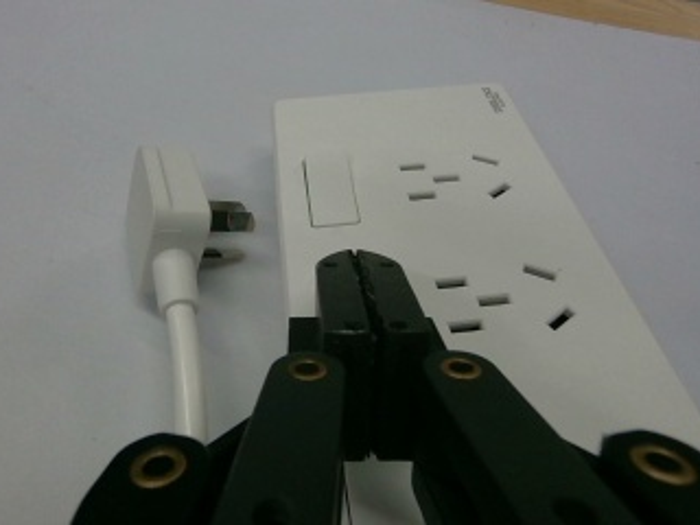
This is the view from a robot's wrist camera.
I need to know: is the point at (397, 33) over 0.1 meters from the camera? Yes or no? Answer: yes
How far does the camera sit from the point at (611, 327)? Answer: roughly 0.117 meters
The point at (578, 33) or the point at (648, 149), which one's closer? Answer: the point at (648, 149)
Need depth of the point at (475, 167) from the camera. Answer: roughly 0.149 meters
